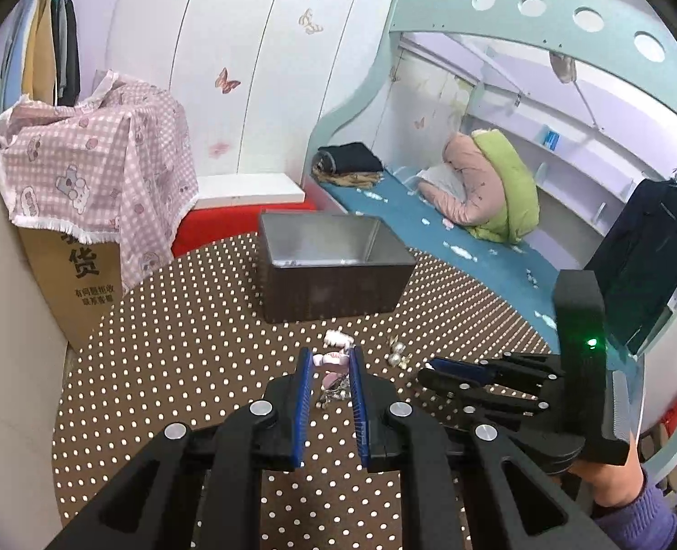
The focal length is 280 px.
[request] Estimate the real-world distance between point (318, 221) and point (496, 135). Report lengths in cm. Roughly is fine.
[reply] 155 cm
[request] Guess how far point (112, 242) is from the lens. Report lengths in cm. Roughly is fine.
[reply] 58 cm
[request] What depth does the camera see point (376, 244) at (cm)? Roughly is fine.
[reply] 34 cm
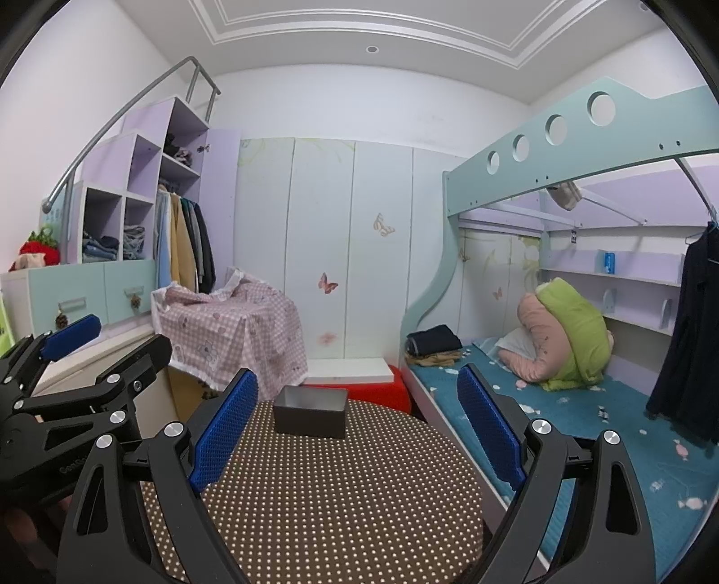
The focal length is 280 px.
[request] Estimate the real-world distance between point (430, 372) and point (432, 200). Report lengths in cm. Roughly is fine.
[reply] 112 cm
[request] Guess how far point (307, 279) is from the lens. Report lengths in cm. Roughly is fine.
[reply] 176 cm
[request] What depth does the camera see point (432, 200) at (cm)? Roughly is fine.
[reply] 176 cm
